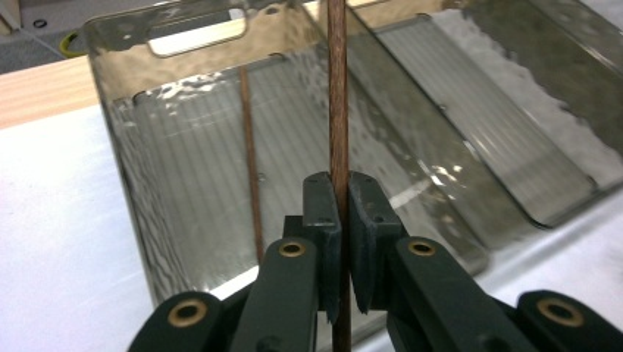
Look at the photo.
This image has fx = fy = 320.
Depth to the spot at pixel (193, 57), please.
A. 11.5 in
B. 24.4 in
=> A
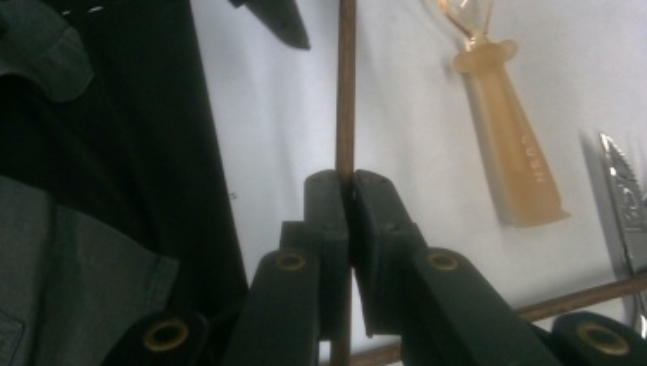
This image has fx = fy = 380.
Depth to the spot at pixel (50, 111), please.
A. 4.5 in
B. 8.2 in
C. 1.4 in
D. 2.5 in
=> B
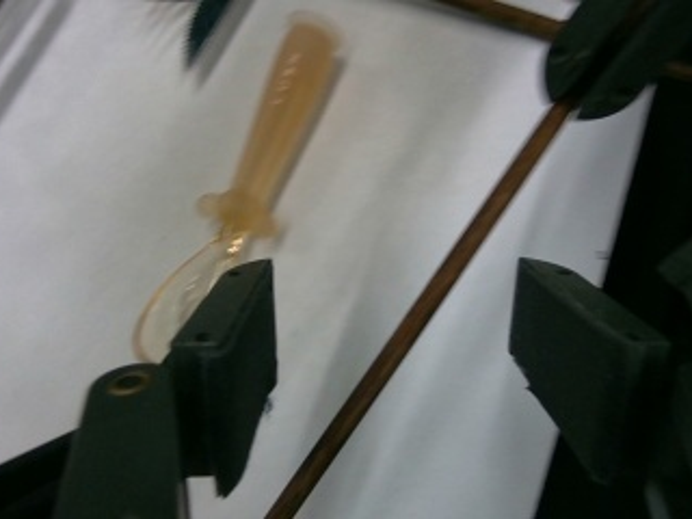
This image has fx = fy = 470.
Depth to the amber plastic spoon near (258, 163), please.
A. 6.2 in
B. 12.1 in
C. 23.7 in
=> A
